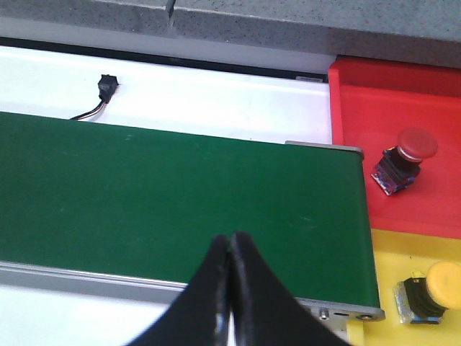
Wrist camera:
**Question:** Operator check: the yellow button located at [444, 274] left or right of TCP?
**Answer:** right

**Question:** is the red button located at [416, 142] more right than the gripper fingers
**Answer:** yep

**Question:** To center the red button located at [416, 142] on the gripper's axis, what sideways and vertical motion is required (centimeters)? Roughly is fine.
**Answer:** right 18 centimeters, down 3 centimeters

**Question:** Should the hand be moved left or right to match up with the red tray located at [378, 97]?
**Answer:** right

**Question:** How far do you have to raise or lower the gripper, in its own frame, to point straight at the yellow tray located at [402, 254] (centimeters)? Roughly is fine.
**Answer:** down 14 centimeters

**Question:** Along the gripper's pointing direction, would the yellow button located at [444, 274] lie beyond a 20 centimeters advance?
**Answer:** nope

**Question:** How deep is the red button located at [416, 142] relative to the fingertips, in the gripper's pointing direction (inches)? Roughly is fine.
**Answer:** 9 inches

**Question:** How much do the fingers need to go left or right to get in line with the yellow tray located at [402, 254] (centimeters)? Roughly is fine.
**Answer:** right 17 centimeters

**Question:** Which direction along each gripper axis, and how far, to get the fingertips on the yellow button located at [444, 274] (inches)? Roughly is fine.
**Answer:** right 7 inches, down 4 inches, forward 5 inches

